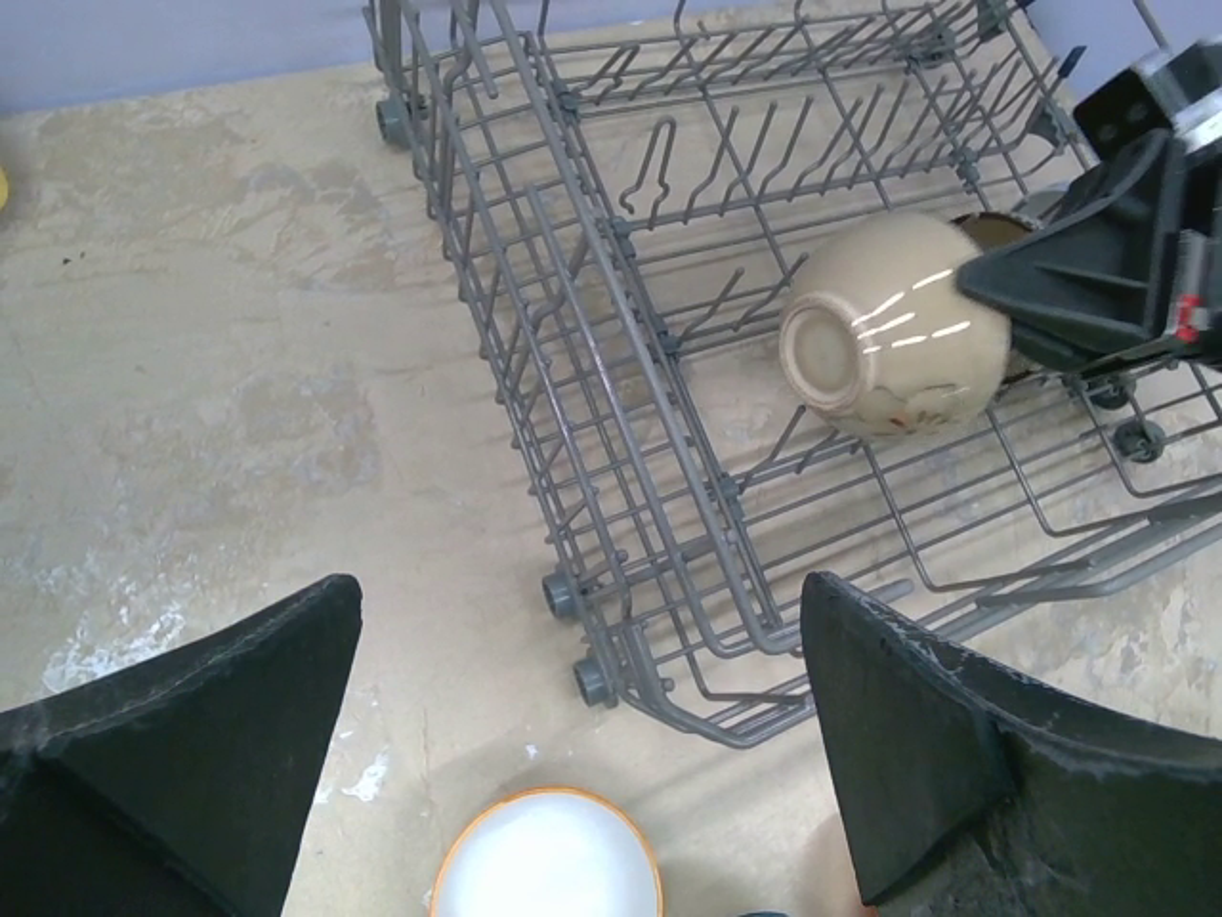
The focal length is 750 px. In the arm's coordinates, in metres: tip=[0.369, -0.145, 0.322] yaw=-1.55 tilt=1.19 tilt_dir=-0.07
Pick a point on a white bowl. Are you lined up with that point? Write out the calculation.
White bowl: at (554, 851)
Where the gripper would land if lowered vertically: (484, 683)
Gap right in the picture ≈ 0.041 m
Gap up in the picture ≈ -0.087 m
Picture right, in the arm's axes = (cos(yaw), sin(yaw)) = (cos(-1.55), sin(-1.55)) = (0.021, -1.000)
Picture up, in the arm's axes = (-sin(yaw), cos(yaw)) = (1.000, 0.021)
Move = gap right × picture right + gap up × picture up = 0.041 × (0.021, -1.000) + (-0.087) × (1.000, 0.021) = (-0.086, -0.043) m
New position = tip + move = (0.369, -0.145) + (-0.086, -0.043) = (0.283, -0.188) m
Length of the move = √((-0.086)² + (-0.043)²) = 0.096 m
Lined up (within 0.02 m)? 0.096 ≥ 0.02, so no
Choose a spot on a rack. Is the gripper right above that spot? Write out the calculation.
Rack: at (634, 190)
Where the gripper would land if lowered vertically: (484, 683)
Gap right in the picture ≈ 0.081 m
Gap up in the picture ≈ 0.329 m
Picture right, in the arm's axes = (cos(yaw), sin(yaw)) = (cos(-1.55), sin(-1.55)) = (0.021, -1.000)
Picture up, in the arm's axes = (-sin(yaw), cos(yaw)) = (1.000, 0.021)
Move = gap right × picture right + gap up × picture up = 0.081 × (0.021, -1.000) + 0.329 × (1.000, 0.021) = (0.331, -0.074) m
New position = tip + move = (0.369, -0.145) + (0.331, -0.074) = (0.700, -0.219) m
Length of the move = √(0.331² + (-0.074)²) = 0.339 m
Lined up (within 0.02 m)? 0.339 ≥ 0.02, so no
